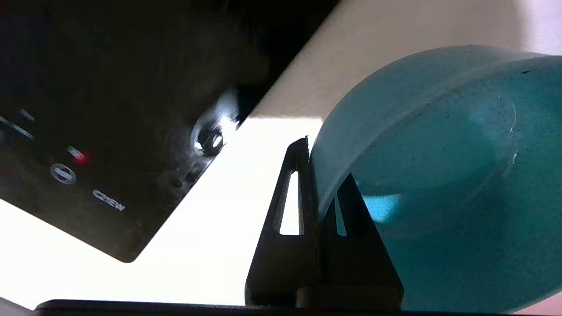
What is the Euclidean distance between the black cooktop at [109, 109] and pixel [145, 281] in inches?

6.0

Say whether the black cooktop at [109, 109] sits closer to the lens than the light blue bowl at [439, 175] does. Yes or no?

no

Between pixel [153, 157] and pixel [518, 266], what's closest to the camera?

pixel [518, 266]

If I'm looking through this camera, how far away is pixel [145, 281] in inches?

9.7

